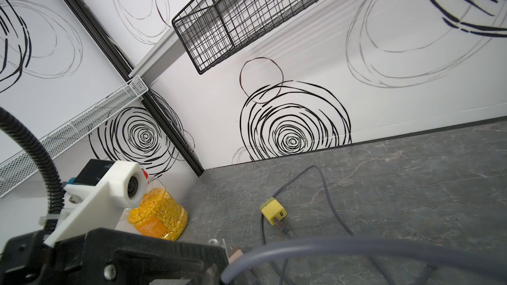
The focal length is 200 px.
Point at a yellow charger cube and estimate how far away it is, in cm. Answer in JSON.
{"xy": [272, 208], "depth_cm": 42.0}
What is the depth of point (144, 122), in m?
0.733
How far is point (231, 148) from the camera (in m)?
0.731
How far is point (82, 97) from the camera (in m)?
0.598
